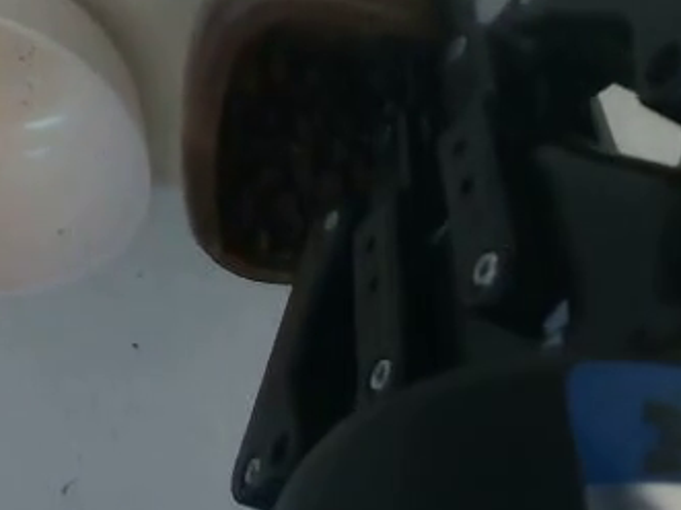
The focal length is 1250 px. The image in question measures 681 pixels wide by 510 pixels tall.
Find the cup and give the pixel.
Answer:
[284,112]

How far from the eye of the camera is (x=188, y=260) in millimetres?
479

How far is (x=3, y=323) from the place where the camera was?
20.01 inches

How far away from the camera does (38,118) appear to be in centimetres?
41.4

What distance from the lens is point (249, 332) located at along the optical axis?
51.1 cm

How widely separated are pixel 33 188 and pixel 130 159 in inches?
2.26

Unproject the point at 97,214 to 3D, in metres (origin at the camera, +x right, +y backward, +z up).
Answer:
(-0.079, -0.402, 0.013)

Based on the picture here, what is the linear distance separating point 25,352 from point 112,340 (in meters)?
0.038

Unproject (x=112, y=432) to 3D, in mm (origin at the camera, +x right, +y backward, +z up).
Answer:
(-103, -564, -80)

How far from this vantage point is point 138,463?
58.2 centimetres

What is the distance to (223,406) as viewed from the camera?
547 millimetres

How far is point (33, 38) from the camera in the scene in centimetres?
33.1

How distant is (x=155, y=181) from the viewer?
44.8 cm
